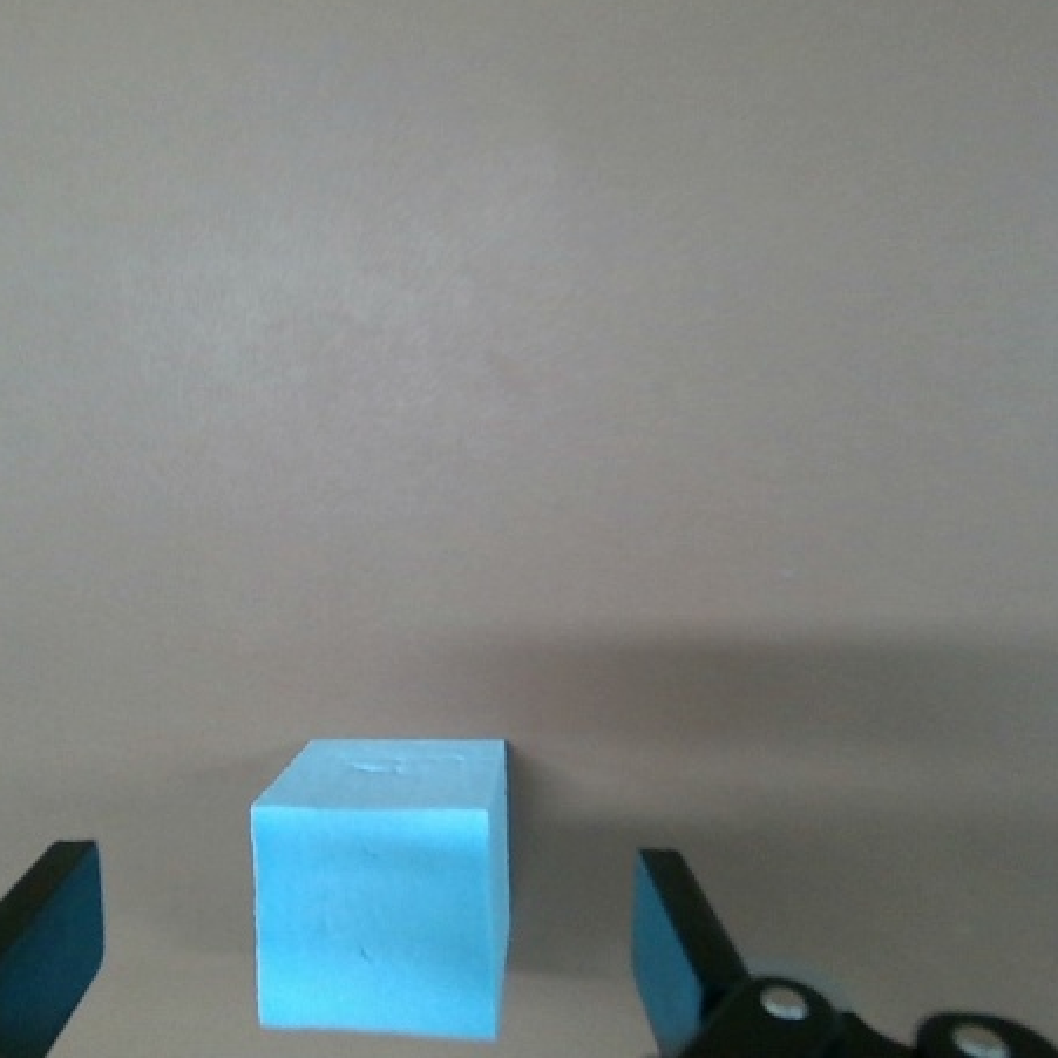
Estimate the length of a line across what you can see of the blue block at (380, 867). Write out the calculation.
True size ~ 8.2 cm
Edge pixels: (380, 740), (380, 1033)
Apparent size = 1033 - 740 = 293 px
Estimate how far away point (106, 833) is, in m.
0.298
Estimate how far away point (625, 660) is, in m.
0.272
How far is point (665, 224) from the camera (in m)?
0.263
